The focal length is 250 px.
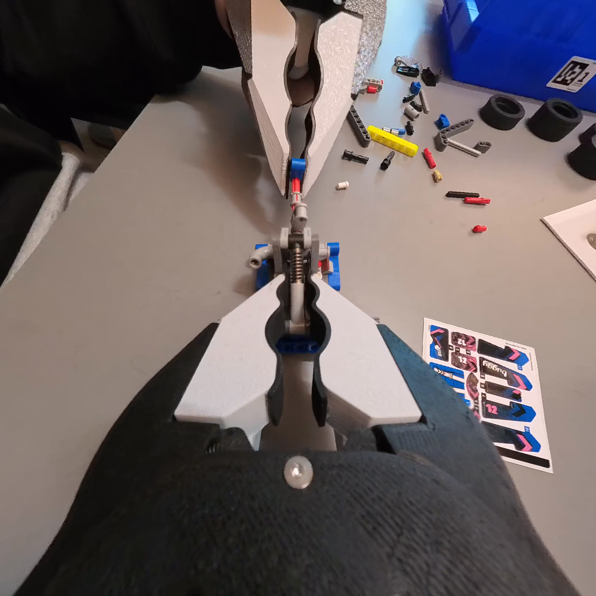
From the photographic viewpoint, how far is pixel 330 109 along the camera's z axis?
0.150 metres

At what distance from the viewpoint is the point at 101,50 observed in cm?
21.2

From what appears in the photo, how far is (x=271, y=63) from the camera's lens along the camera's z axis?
0.141 m

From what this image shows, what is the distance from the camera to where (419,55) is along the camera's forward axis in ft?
1.094

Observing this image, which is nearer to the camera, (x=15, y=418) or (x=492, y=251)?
(x=15, y=418)

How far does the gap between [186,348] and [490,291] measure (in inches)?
8.88

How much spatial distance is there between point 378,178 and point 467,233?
9.4cm

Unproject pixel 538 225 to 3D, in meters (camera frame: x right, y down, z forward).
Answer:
(0.227, -0.069, 0.236)

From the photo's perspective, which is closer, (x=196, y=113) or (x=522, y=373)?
(x=522, y=373)

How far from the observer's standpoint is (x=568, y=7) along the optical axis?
24.6cm

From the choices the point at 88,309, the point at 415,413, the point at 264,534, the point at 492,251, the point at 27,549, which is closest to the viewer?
the point at 264,534

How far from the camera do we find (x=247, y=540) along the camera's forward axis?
1.62 inches

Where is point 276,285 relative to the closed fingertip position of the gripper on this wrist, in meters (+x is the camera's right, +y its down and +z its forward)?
(-0.010, 0.008, -0.035)

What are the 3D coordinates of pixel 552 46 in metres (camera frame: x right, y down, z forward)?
(0.279, -0.276, 0.274)

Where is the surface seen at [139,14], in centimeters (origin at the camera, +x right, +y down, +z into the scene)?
(-12.2, -21.9, 19.3)

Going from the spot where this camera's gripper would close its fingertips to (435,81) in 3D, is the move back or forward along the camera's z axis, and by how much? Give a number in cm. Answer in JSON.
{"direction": "forward", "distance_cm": 15.4}

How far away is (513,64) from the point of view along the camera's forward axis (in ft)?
0.966

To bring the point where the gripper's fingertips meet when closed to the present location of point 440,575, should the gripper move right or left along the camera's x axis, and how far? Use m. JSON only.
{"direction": "right", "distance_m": 0.022}

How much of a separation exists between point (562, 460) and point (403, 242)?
17.5 centimetres

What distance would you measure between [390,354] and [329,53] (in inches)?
6.78

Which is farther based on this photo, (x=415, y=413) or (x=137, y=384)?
(x=137, y=384)

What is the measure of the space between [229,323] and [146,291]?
0.105m

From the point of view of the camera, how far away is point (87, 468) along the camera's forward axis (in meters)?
0.127

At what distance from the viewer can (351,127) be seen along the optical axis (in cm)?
25.9

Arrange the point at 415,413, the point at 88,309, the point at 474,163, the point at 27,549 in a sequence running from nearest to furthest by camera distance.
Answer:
the point at 415,413 → the point at 27,549 → the point at 88,309 → the point at 474,163

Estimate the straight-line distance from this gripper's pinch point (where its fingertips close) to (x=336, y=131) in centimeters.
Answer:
9.3
